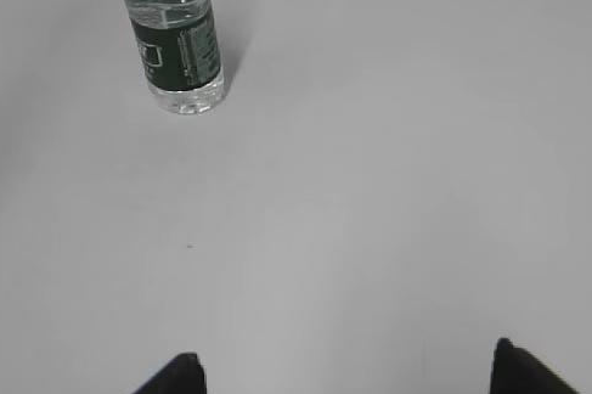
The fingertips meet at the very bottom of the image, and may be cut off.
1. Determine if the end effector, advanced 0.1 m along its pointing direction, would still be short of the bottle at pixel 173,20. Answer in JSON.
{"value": true}
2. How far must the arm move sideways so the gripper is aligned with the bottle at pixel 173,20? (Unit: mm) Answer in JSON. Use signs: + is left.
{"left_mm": 110}
